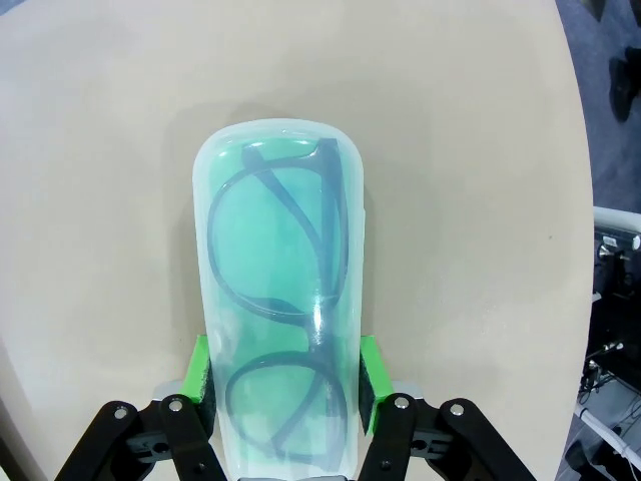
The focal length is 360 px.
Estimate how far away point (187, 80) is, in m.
0.136
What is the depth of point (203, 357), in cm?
12.1
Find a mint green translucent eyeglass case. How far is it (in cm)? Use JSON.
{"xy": [278, 180], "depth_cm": 11.2}
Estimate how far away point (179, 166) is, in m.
0.143
